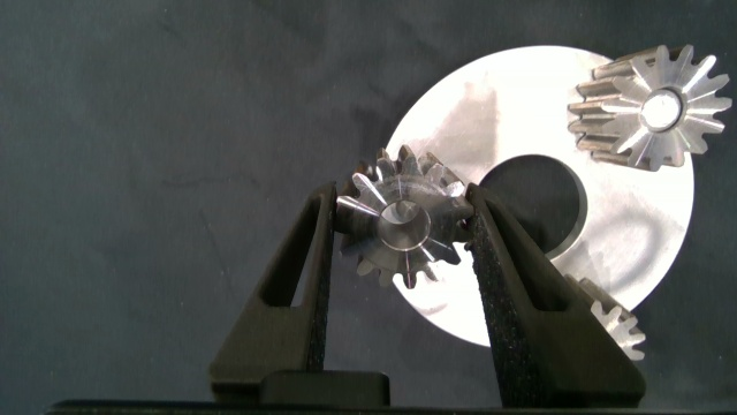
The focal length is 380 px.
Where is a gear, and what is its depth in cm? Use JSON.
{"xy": [648, 107], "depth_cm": 13.1}
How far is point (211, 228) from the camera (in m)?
0.190
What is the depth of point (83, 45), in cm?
17.5
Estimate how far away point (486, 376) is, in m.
0.197
